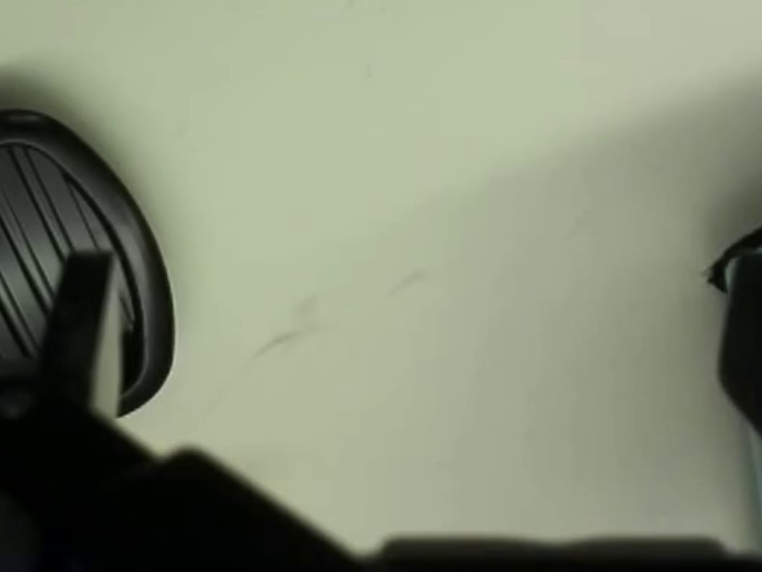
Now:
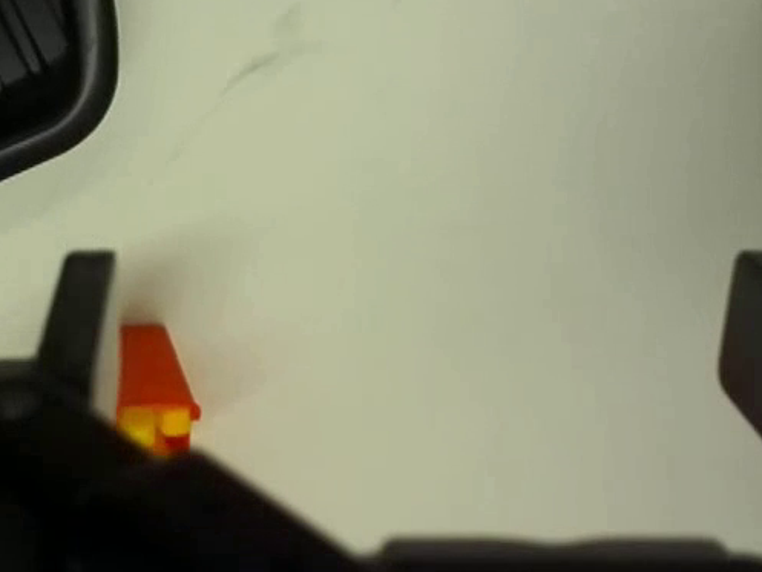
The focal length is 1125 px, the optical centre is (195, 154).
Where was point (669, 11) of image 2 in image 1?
[608, 304]
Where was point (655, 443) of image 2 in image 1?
out of view
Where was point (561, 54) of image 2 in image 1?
[523, 335]
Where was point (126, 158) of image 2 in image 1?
[177, 405]
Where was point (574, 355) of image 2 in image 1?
hidden
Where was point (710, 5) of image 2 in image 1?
[641, 300]
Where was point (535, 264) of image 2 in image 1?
[501, 492]
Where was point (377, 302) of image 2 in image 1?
[372, 519]
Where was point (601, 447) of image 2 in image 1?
out of view
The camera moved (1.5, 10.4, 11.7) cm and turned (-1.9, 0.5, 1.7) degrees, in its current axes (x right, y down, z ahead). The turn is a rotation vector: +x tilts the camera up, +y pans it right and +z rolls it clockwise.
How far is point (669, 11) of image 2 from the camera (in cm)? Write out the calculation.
In image 1: (608, 304)
Lens distortion: small
With the camera's turn undone = (608, 304) rotated by (1.9, -0.5, -1.7) degrees = (599, 254)
Shift in y = 254 − 11 = 243 px
Pixels from centre = 254 − 154 = 100 px
Depth = (focal length × move down − pixels from centre × move ahead) / shift = (1125 × 10.4 − 100 × 11.7) / 243 = (11700 − 1170) / 243 = 10530 / 243 = 43.3 cm
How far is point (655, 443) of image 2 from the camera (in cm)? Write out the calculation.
In image 1: out of view, so can't triangulate
Estimated depth ≈ 50.2 cm
